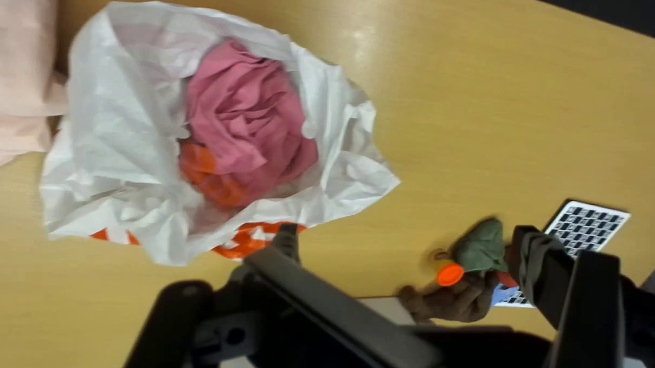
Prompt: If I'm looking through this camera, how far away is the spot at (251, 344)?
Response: 4.5 inches

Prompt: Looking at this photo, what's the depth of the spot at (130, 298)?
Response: 25.7 inches

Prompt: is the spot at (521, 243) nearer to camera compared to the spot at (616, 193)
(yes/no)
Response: yes

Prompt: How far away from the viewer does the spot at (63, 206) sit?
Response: 19.9 inches

